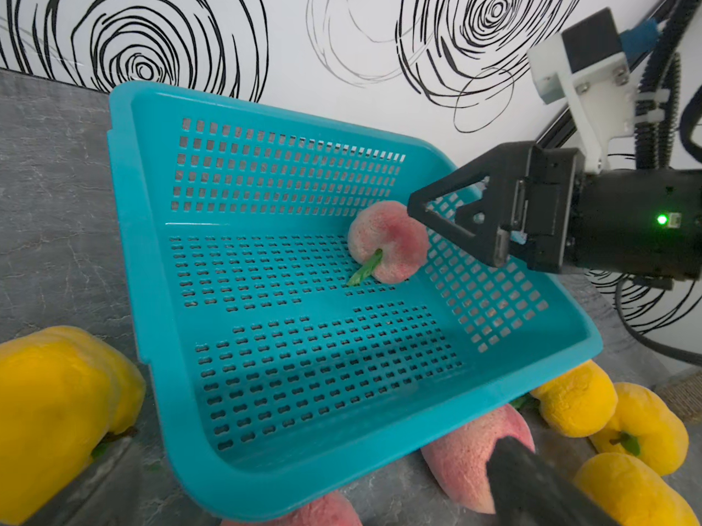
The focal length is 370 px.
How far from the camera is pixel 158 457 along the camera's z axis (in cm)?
20.8

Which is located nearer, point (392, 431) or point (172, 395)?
point (172, 395)

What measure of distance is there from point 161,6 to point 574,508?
50.6 cm

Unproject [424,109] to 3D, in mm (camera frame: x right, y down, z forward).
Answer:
(123, -248, 641)

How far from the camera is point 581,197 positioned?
0.227 m

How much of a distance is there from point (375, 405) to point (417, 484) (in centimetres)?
5.7

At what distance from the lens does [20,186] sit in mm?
260

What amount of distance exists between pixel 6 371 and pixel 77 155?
0.794 ft

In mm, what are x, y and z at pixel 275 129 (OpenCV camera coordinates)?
(-67, -110, 313)

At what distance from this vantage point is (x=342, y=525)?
6.89 inches

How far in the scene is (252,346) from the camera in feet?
0.908

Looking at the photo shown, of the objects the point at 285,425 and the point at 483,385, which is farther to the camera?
the point at 285,425

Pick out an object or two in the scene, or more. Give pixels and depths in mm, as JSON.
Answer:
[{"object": "yellow peach", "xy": [29, 418], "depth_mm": 132}]

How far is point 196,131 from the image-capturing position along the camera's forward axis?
27.3cm

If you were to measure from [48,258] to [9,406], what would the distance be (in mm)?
148

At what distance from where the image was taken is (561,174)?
0.706 ft

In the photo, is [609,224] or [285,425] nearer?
[609,224]

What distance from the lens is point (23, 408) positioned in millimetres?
132
